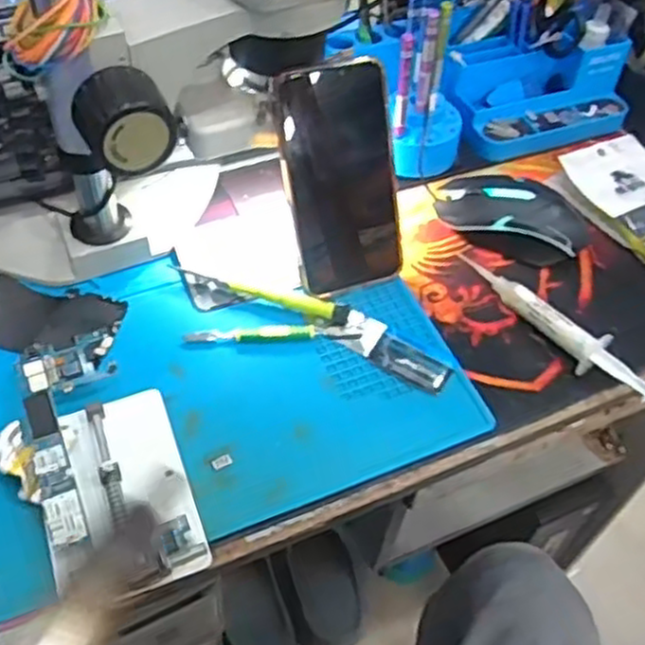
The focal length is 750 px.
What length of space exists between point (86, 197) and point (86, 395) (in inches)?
5.25

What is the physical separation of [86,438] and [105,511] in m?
0.048

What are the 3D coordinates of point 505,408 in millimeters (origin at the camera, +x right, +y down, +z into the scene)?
(119, 55, 493)

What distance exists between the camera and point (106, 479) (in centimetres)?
43.7

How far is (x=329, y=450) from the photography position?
0.468 m

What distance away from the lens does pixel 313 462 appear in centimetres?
46.2

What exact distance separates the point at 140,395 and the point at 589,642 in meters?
0.408

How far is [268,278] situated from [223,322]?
0.045m

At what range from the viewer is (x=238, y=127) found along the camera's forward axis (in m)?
0.484

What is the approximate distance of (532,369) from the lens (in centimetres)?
51.5

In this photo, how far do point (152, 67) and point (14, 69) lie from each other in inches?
3.01

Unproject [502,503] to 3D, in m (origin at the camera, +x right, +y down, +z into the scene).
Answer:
(0.188, 0.188, 0.798)

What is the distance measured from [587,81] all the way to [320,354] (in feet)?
1.161

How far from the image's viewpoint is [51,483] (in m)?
0.421

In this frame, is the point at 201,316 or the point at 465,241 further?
the point at 465,241

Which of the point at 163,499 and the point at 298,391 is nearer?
the point at 163,499

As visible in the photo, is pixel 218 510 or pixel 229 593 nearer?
pixel 218 510

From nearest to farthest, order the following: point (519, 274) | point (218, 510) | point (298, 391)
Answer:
point (218, 510) → point (298, 391) → point (519, 274)

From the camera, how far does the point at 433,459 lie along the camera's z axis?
0.475 m

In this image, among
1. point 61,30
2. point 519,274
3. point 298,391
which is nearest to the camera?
point 61,30

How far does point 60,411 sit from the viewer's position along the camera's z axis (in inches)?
17.77

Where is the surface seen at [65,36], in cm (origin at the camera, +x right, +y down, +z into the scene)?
(-13.9, -15.5, 39.3)

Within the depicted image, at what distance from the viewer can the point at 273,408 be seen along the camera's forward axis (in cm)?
48.1
